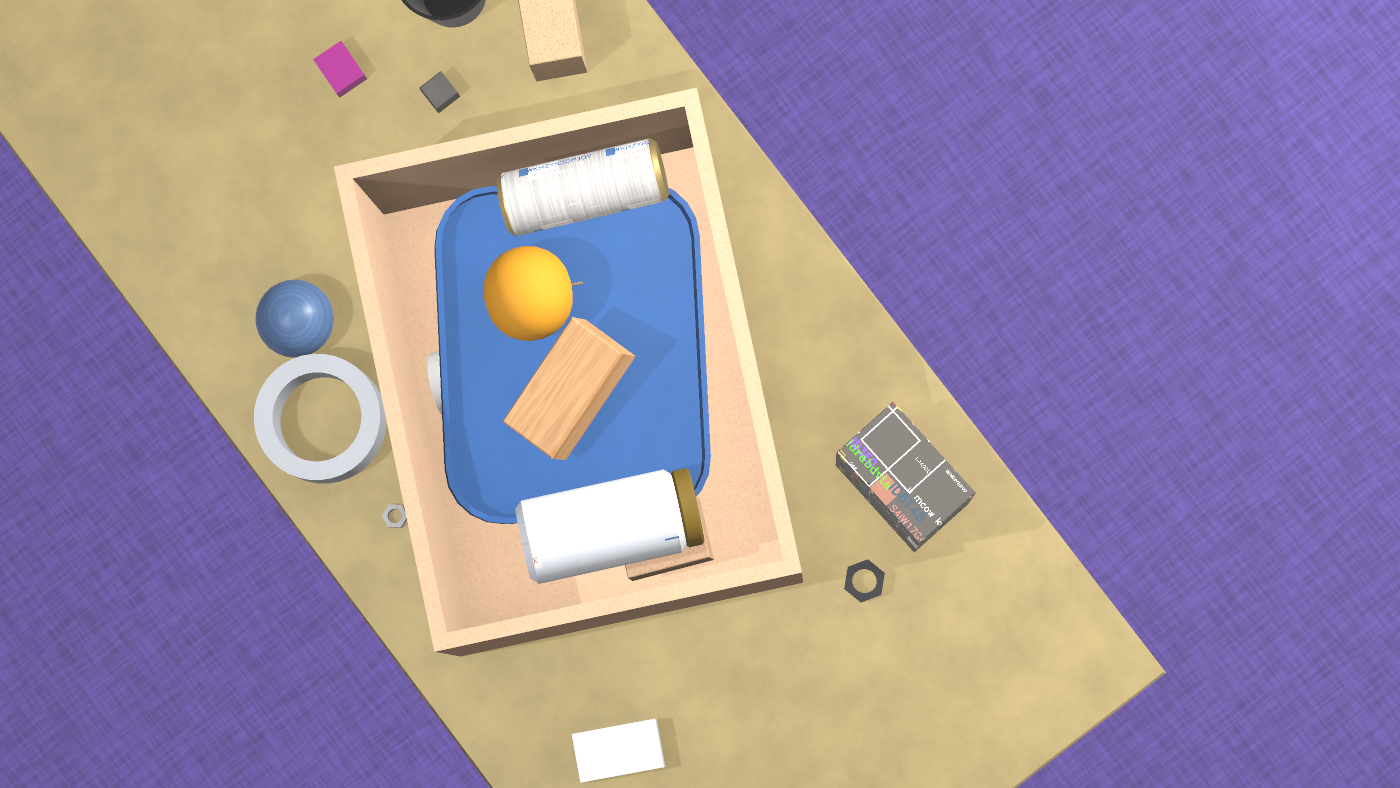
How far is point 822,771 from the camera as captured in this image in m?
3.198

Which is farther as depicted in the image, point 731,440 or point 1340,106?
point 1340,106

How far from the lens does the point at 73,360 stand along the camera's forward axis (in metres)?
3.968

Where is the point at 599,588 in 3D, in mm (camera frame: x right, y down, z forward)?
(-86, 166, 3215)

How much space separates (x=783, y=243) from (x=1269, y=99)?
0.904 meters

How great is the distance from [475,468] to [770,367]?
0.289m

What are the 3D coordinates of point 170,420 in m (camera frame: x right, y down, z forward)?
(-0.558, 0.028, 3.960)

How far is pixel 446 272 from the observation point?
3.110 meters

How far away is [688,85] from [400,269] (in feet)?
0.970

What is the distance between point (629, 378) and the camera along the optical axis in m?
3.122

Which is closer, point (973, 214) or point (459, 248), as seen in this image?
point (459, 248)

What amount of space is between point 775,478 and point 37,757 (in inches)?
48.78

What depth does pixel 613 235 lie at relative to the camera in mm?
3128

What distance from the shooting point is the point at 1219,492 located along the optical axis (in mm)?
3917

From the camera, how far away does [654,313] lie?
312.8 cm

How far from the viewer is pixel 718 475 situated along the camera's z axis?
126.78 inches

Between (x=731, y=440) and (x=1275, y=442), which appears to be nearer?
(x=731, y=440)
